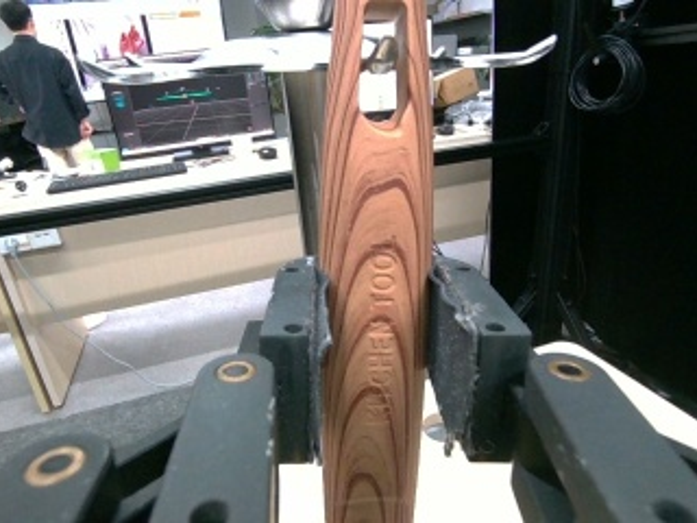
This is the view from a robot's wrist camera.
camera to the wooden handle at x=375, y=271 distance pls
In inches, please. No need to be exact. about 4 in
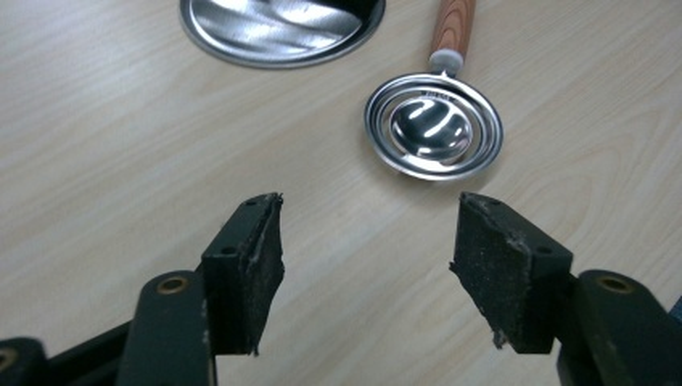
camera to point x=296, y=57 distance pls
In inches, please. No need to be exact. about 10 in
